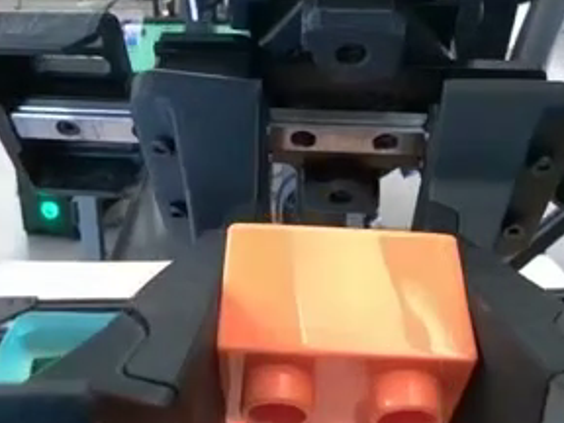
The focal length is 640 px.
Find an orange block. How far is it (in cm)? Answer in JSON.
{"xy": [345, 333], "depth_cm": 8.2}
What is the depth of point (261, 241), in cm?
9.2
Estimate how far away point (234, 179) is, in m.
0.164
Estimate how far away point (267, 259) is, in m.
0.090
